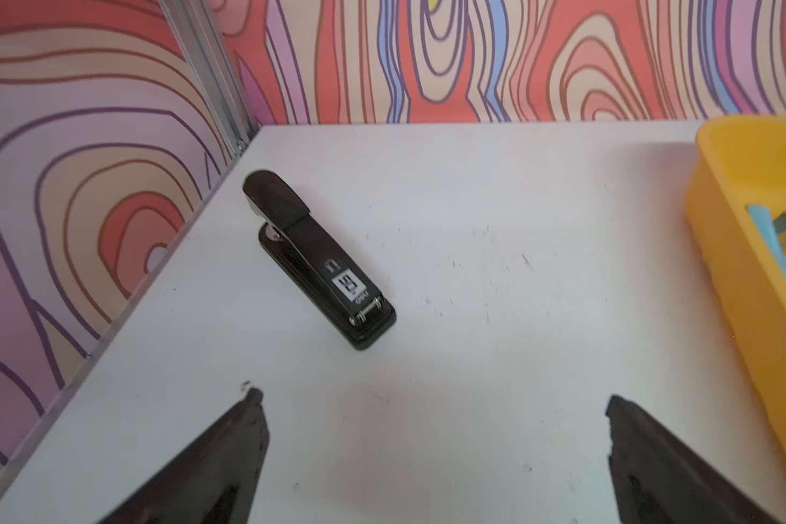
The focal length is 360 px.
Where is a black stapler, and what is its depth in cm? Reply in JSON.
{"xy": [318, 261], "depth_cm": 24.5}
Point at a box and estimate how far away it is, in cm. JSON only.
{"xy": [740, 257], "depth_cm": 22.5}
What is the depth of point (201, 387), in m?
0.23
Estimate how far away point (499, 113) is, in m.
0.47
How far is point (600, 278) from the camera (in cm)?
27.6
